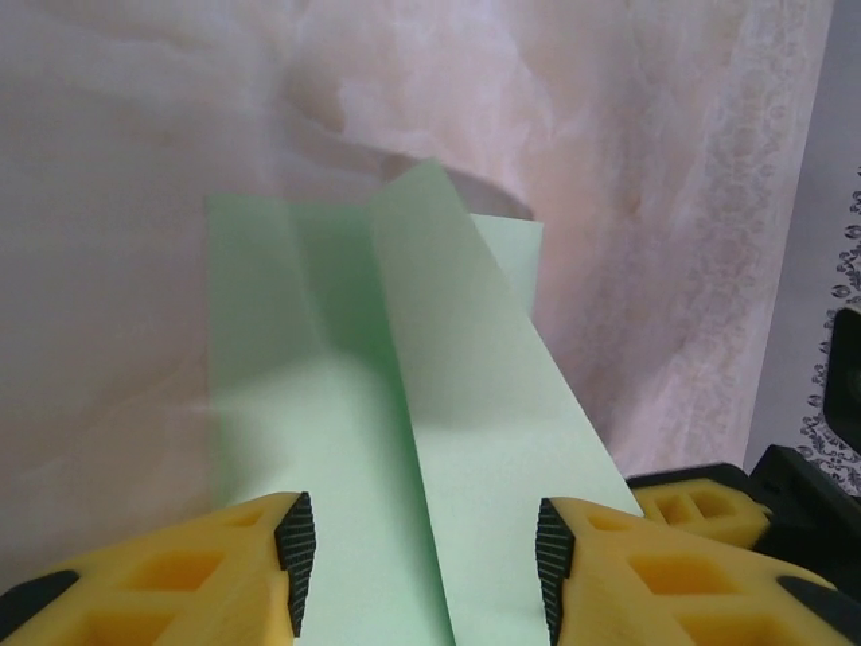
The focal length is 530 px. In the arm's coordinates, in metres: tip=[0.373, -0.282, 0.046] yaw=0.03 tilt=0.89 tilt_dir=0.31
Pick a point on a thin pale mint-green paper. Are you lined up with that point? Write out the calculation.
Thin pale mint-green paper: pixel (506, 438)
Spot straight below the gripper: (320, 467)
Offset right in the image ≈ 0.027 m
Offset up in the image ≈ 0.006 m
Image right, in the arm's axes = (cos(yaw), sin(yaw)) = (cos(0.03), sin(0.03)) = (1.000, 0.030)
Image up, in the arm's axes = (-sin(yaw), cos(yaw)) = (-0.030, 1.000)
Move = offset right · image right + offset up · image up = 0.027 · (1.000, 0.030) + 0.006 · (-0.030, 1.000) = (0.027, 0.007) m
New position = tip + move = (0.373, -0.282) + (0.027, 0.007) = (0.400, -0.275) m
Length of the move = √(0.027² + 0.007²) = 0.028 m
Lined up (within 0.02 m)? 0.028 ≥ 0.02, so no
